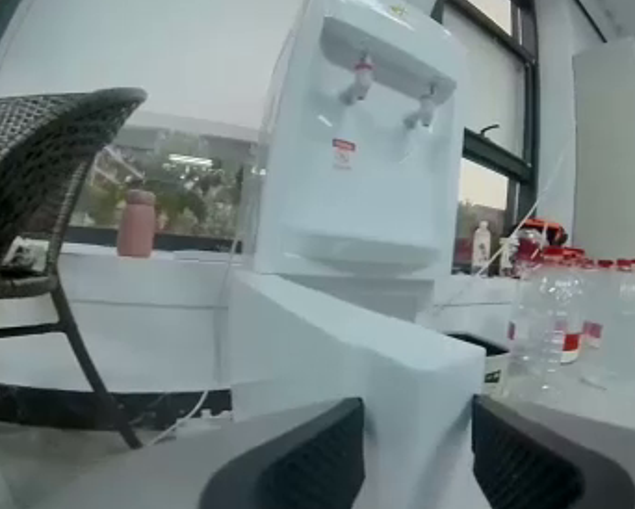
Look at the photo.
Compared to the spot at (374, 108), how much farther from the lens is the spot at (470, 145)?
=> 79.0 cm
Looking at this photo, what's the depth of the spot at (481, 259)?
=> 90.0 cm
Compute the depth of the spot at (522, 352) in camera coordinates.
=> 70.9 cm
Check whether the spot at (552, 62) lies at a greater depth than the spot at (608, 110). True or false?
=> true
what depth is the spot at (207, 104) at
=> 91.1 cm
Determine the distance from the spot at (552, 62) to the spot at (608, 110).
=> 57.5 cm
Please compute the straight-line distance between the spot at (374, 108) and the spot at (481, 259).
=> 76.6 cm
